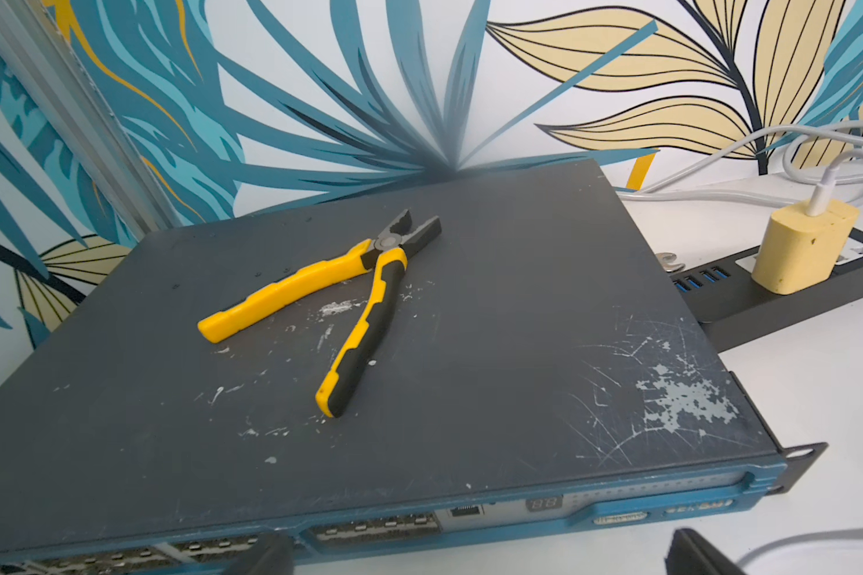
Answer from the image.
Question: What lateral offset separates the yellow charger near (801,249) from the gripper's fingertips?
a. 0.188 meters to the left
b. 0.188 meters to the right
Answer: b.

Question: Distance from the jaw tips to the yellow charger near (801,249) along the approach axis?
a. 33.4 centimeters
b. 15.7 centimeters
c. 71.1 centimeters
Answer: b.

